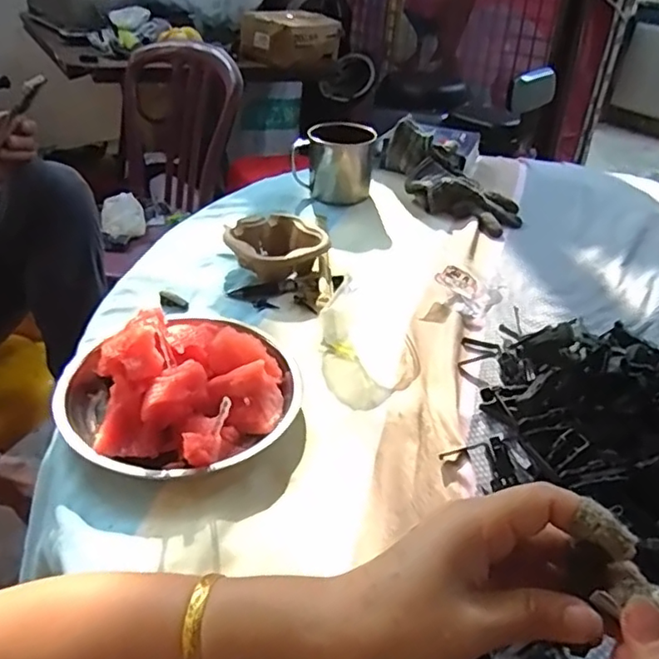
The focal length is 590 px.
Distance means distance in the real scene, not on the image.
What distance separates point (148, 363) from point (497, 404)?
0.288 meters

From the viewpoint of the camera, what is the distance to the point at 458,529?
0.803 feet

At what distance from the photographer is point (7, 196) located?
1.028m

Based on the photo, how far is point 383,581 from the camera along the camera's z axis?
0.798 feet

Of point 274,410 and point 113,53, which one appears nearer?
point 274,410

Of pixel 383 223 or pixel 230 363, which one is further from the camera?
pixel 383 223

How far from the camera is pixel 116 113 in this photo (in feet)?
6.817

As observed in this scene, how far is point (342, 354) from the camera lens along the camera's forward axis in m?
0.567

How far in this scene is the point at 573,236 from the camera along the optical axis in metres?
0.836

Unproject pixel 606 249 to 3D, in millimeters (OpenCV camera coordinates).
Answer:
(381, -110, 812)

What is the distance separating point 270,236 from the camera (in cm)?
71.3

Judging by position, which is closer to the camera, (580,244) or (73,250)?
(580,244)

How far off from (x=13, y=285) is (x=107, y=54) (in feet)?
3.621

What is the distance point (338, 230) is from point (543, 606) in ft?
1.971

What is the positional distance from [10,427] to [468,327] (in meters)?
0.884

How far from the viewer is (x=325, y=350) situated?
0.568 m

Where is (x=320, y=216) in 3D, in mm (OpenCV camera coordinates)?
(-12, -154, 811)

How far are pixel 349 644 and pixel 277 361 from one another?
295 mm

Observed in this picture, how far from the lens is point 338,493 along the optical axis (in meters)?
0.432

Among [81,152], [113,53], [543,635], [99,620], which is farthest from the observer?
[81,152]

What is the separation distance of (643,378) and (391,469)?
22.0 cm

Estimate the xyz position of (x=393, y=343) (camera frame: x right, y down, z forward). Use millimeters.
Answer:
(63, 14, 582)

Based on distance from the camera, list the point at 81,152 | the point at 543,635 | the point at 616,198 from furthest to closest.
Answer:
the point at 81,152 → the point at 616,198 → the point at 543,635
